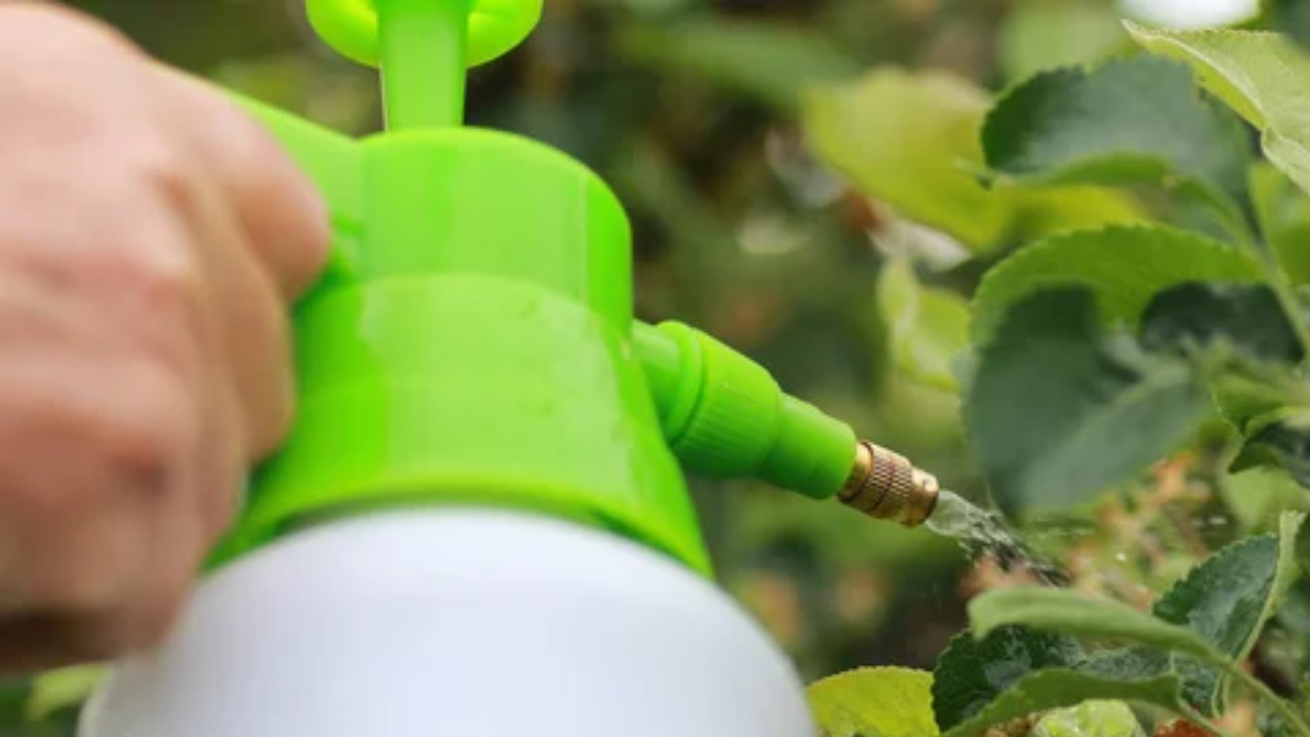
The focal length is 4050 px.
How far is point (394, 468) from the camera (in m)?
0.602
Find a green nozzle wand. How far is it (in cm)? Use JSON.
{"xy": [770, 429], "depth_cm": 68.5}
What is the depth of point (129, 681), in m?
0.609
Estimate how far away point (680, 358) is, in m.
0.670
